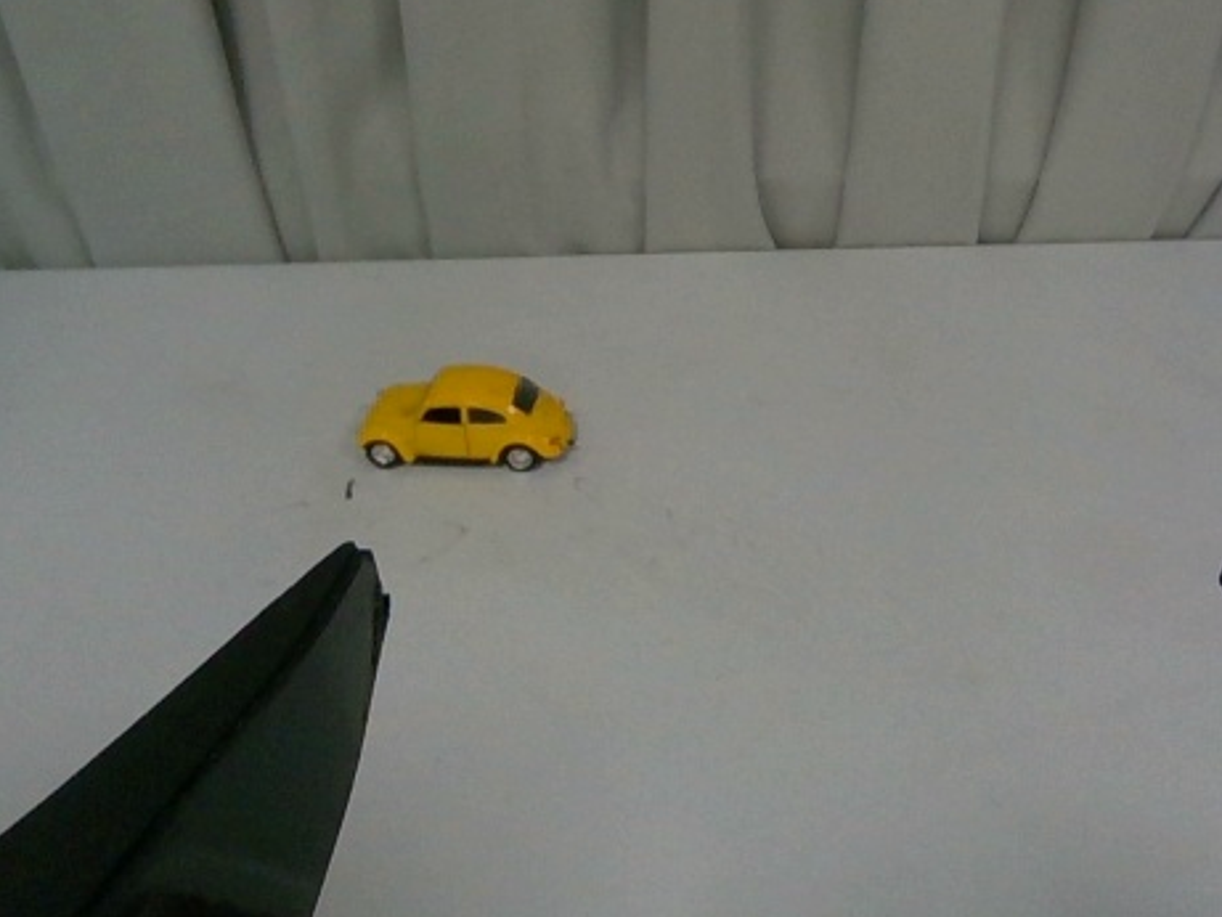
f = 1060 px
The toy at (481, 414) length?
96 mm.
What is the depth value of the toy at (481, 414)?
479 mm.
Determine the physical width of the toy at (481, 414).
44 mm.
